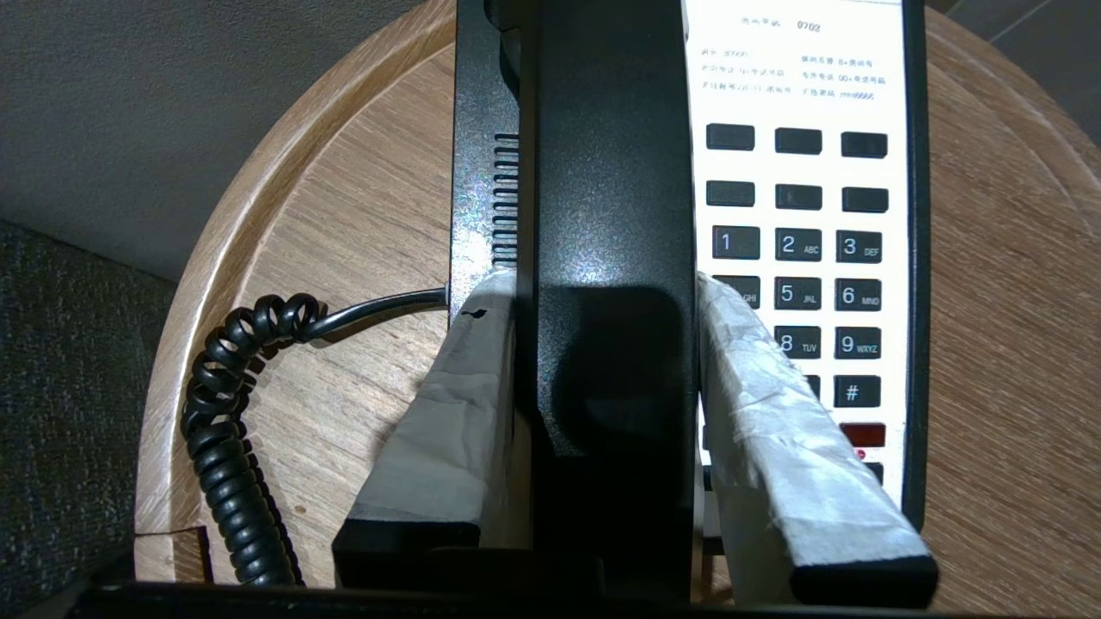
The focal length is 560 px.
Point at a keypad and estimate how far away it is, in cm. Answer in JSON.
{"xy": [796, 239], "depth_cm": 17.0}
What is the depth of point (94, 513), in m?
0.37
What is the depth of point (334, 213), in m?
0.21
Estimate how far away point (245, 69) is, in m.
0.35
